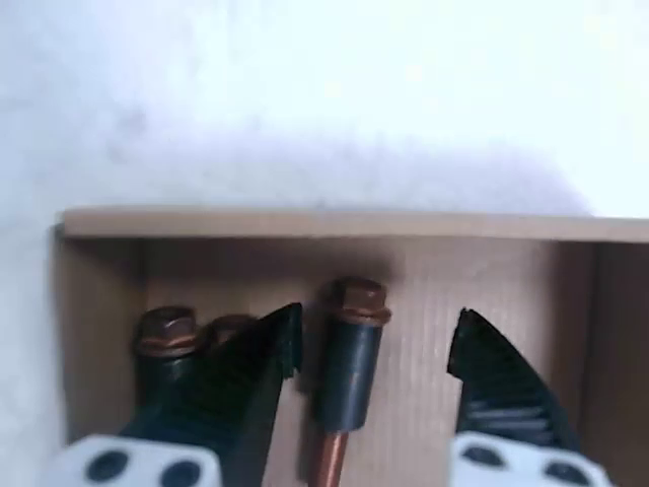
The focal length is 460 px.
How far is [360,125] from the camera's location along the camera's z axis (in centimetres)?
13.9

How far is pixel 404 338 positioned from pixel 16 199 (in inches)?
4.86

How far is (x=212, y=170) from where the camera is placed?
0.136 meters

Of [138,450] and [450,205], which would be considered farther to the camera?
[450,205]

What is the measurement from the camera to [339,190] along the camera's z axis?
0.140 metres

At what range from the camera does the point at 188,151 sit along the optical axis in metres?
0.134

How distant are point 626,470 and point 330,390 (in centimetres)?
9.2

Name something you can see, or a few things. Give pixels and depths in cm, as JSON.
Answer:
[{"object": "sleeve", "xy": [350, 360], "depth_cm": 13.1}, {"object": "cardboard box", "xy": [335, 224], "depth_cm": 8.4}]

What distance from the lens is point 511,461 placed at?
7.9 cm

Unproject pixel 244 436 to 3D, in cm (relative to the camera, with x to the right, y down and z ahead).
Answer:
(-1.7, 3.6, 8.6)

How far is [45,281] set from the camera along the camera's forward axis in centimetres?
13.6

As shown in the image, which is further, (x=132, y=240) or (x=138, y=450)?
(x=132, y=240)

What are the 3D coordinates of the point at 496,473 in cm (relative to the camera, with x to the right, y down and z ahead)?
(2.7, 3.8, 7.6)

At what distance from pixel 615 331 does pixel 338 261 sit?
0.089 m

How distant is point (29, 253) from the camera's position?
0.442 feet

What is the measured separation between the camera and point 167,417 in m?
0.086

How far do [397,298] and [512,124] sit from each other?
66 millimetres
